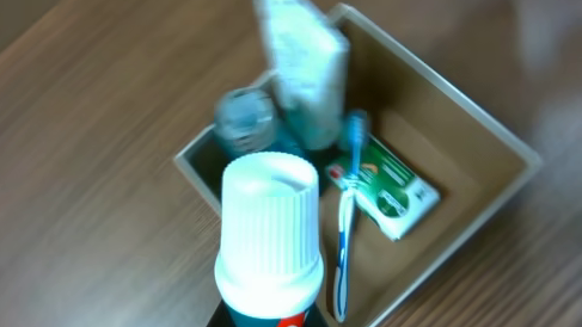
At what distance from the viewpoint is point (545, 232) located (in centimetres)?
34.6

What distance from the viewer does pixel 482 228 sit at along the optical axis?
0.352 m

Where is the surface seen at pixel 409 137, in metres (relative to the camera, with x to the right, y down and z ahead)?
(0.114, -0.025, 0.380)

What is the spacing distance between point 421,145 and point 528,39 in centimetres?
15.4

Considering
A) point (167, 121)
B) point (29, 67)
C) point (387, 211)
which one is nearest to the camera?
point (387, 211)

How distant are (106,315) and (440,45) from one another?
0.430m

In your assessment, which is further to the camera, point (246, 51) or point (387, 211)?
point (246, 51)

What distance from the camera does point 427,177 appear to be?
1.210ft

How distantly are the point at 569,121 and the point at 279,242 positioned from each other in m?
0.403

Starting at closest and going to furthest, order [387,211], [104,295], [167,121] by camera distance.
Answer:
[387,211] < [104,295] < [167,121]

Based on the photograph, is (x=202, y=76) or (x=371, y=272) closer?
(x=371, y=272)

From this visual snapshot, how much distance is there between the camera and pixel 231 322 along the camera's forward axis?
71 millimetres

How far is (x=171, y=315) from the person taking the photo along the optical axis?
36.3cm

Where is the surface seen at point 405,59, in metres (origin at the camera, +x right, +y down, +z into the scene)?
(0.086, -0.079, 0.297)

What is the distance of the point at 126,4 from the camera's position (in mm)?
465

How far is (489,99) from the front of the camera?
1.252 ft

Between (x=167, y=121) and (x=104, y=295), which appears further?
(x=167, y=121)

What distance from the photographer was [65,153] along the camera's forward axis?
1.385ft

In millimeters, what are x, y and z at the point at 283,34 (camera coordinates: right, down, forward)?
(-4, -74, 220)

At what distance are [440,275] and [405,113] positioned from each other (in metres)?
0.149

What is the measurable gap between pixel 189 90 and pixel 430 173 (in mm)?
265

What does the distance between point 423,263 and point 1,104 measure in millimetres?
503

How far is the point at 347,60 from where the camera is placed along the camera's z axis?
37.7 cm
